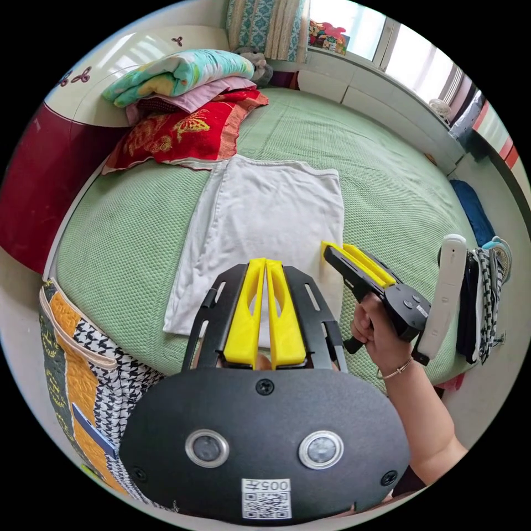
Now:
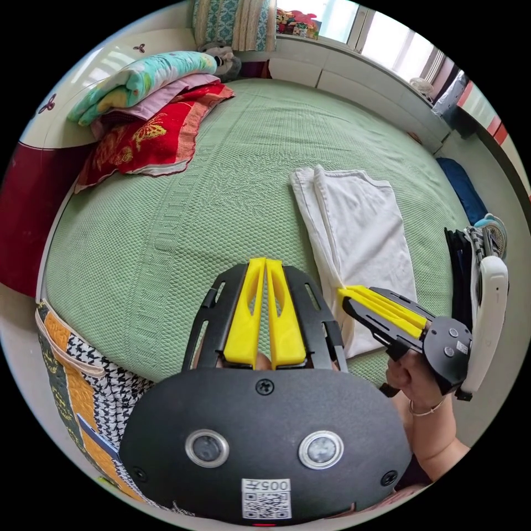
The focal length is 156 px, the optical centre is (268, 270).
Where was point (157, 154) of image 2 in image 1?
[199, 148]
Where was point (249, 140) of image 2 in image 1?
[288, 150]
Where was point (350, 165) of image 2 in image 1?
[378, 184]
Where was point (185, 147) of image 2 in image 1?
[226, 146]
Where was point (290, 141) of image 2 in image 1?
[325, 155]
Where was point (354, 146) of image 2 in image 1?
[379, 166]
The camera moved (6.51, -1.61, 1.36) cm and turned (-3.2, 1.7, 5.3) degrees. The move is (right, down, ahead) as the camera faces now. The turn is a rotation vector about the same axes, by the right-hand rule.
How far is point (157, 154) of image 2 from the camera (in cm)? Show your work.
In image 1: (199, 148)
Lens distortion: too large to triangulate
Depth ≈ 26.4 cm
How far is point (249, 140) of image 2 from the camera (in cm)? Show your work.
In image 1: (288, 150)
Lens distortion: too large to triangulate
Depth ≈ 33.6 cm
